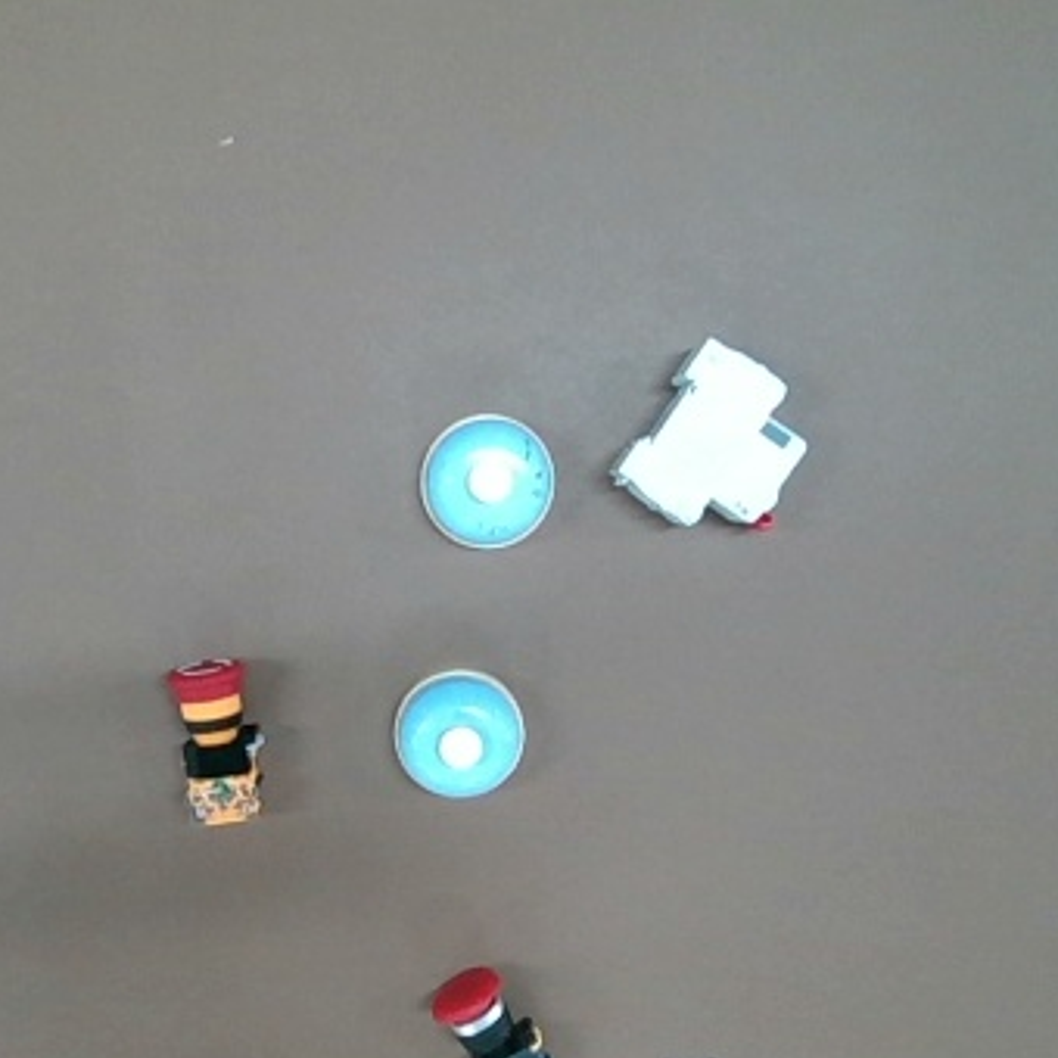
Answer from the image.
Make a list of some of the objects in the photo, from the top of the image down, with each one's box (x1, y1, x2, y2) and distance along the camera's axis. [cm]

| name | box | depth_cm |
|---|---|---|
| white toy car | [610, 339, 806, 526] | 55.1 |
| blue round cup | [420, 414, 554, 548] | 56.0 |
| small toy figurine | [168, 660, 261, 825] | 58.4 |
| blue round cup | [395, 669, 526, 800] | 56.6 |

